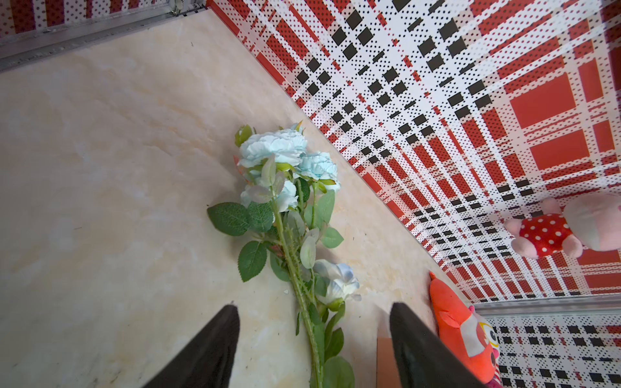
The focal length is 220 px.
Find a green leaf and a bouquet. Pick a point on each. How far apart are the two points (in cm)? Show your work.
Green leaf: at (227, 213), depth ≈ 24.4 cm
Bouquet: at (283, 210), depth ≈ 25.8 cm
Gap across the image ≈ 6.1 cm
Depth gap = 25.8 - 24.4 = 1.4 cm
Straight-line distance = √(gap across the image² + depth gap²) = √(6.1² + 1.4²) = 6.3 cm
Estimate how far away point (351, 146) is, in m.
0.549
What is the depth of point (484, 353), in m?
0.447
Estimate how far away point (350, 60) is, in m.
0.415
